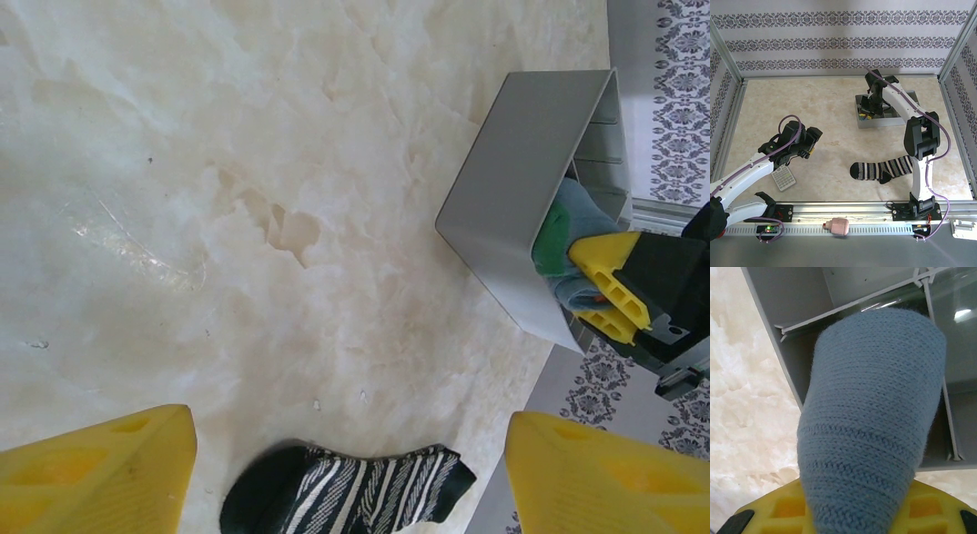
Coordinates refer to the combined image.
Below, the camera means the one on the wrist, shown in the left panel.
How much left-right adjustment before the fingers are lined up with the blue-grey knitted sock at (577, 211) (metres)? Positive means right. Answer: 0.156
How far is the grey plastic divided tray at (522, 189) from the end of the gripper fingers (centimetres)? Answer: 27.2
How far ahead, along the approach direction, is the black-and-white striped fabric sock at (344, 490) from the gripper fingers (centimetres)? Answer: 16.4
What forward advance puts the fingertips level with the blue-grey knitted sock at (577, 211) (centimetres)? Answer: 21.8
